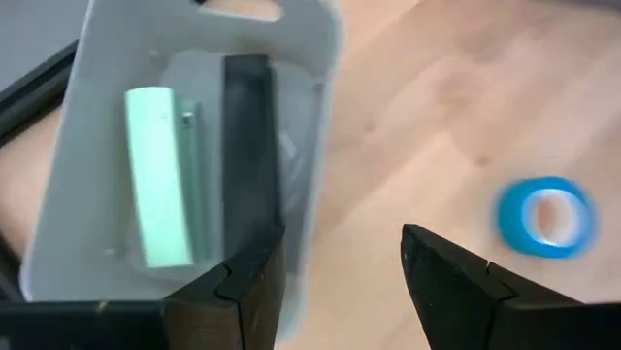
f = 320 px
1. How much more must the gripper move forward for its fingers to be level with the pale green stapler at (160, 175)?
79 millimeters
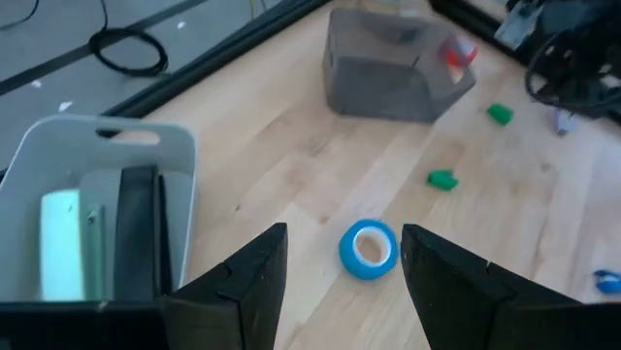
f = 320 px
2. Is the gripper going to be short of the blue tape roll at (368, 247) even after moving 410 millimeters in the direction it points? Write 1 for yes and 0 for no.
0
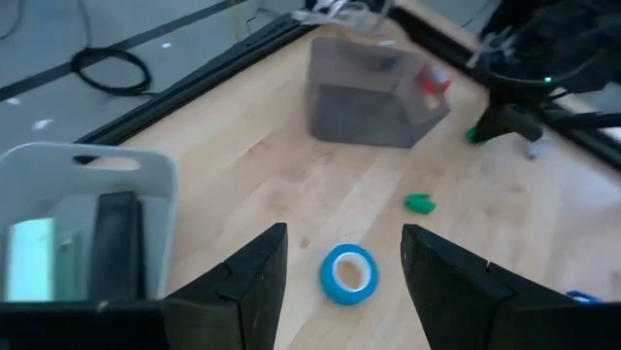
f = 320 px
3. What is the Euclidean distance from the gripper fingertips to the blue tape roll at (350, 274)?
271 millimeters
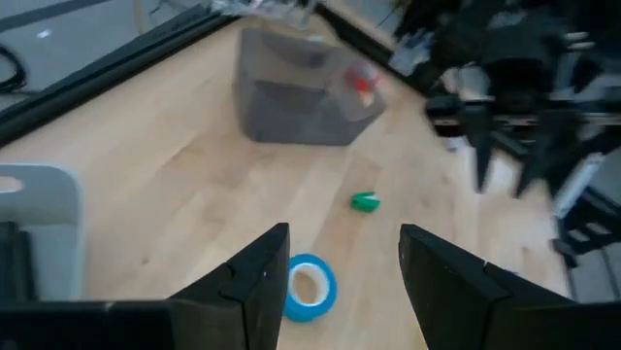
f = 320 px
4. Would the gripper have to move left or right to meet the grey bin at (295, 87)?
left
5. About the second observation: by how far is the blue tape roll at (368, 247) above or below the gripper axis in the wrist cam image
141 millimeters down
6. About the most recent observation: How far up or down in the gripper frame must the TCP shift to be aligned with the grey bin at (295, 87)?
19 millimeters up
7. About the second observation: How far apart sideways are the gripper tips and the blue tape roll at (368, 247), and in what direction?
53 millimeters to the right
